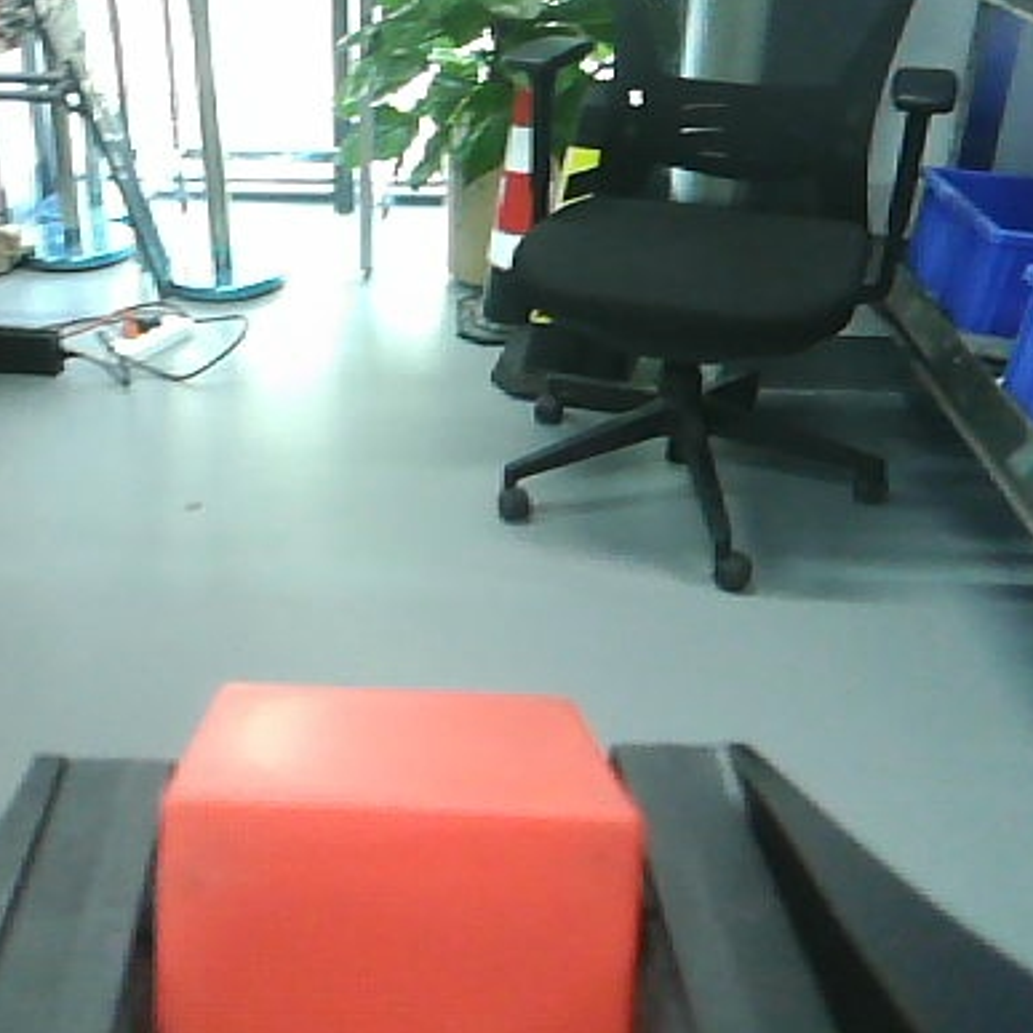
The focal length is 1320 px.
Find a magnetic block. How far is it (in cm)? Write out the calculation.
Location: (404, 871)
Opposite edges: (158, 923), (636, 923)
Apparent size = 636 - 158 = 478 px
True size: about 3.1 cm
Depth = focal length * true size / apparent size = 1320 * 3.1 / 478 = 8.6 cm
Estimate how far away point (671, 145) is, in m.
2.15
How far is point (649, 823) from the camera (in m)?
0.09
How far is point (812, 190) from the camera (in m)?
2.09
